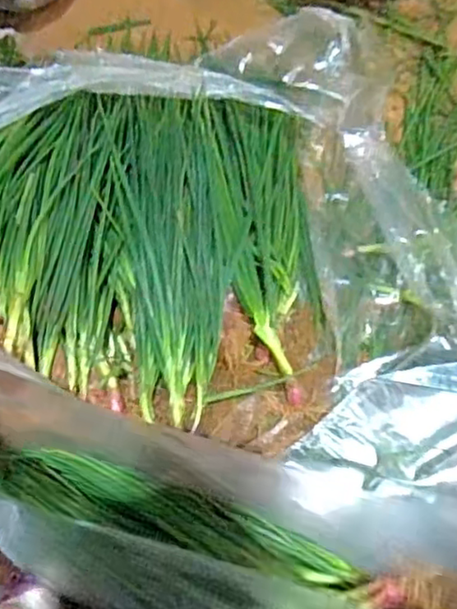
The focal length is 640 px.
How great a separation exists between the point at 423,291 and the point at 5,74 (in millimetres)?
511

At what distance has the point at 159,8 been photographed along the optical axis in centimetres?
90.6

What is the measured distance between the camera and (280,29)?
2.564ft

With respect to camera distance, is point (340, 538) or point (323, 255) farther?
point (323, 255)

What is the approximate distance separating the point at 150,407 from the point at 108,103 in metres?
0.34

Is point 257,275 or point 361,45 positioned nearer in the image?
point 257,275

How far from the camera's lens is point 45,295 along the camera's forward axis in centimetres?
61.2

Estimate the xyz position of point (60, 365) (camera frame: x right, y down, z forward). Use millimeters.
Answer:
(-164, 59, 611)

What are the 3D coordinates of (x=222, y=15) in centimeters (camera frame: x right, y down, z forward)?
(-1.1, -40.7, 91.9)

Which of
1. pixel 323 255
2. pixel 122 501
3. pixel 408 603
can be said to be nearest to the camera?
pixel 408 603

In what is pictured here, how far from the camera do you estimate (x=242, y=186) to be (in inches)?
29.76

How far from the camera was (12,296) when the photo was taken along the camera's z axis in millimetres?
579

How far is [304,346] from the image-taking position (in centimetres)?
73.3

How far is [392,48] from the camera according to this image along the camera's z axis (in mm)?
898

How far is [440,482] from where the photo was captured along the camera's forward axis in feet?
2.15

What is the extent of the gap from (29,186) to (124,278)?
0.13 m

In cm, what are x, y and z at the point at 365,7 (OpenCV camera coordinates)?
(18.3, -40.2, 90.0)

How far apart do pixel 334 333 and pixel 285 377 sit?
0.266ft

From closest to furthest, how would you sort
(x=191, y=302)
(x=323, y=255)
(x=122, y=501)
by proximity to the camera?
1. (x=122, y=501)
2. (x=191, y=302)
3. (x=323, y=255)

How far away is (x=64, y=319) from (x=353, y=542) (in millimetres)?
357

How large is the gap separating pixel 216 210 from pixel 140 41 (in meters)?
0.32

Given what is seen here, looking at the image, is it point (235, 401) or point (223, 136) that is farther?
point (223, 136)

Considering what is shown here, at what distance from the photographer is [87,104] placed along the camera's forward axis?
27.62 inches
